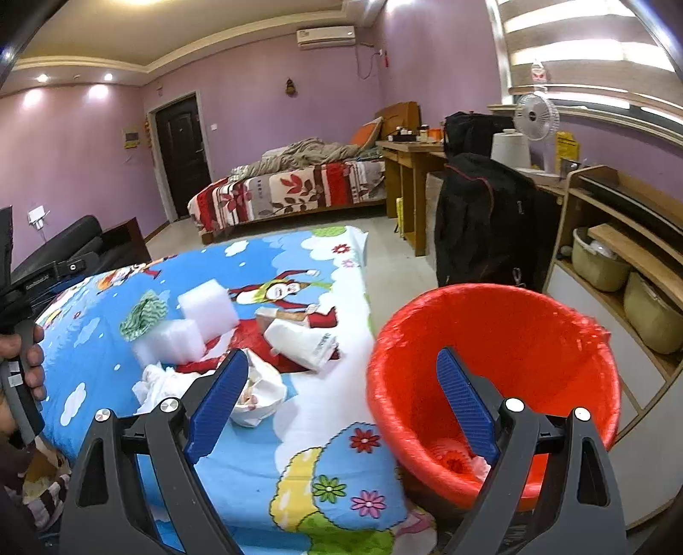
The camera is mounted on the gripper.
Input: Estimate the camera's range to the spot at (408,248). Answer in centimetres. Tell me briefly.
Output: The distance between the lens and the spot at (408,248) is 183.2 cm.
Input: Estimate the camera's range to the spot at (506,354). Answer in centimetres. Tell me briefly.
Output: The distance between the lens and the spot at (506,354) is 30.4 cm.
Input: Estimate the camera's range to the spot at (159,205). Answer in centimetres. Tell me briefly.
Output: The distance between the lens and the spot at (159,205) is 341.0 cm.
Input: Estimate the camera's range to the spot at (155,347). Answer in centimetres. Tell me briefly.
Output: The distance between the lens and the spot at (155,347) is 26.3 cm.
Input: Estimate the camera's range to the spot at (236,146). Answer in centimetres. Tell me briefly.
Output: The distance between the lens and the spot at (236,146) is 324.5 cm.
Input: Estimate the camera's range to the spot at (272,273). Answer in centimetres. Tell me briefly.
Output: The distance between the lens and the spot at (272,273) is 46.3 cm.
